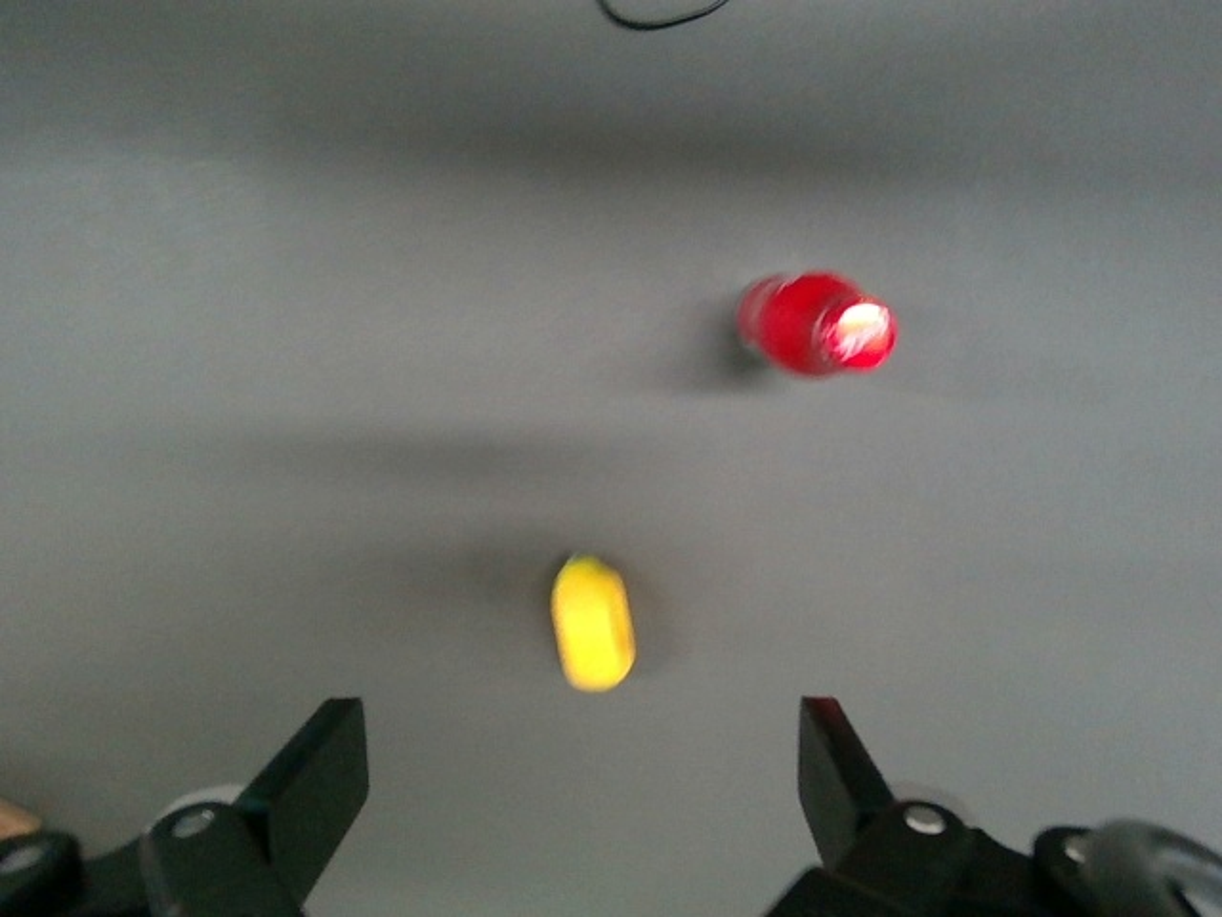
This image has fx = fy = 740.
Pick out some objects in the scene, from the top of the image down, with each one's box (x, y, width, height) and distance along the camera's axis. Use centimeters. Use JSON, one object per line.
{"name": "red bottle", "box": [737, 273, 160, 103], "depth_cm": 30.4}
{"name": "yellow capsule-shaped object", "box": [552, 556, 84, 136], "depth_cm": 45.1}

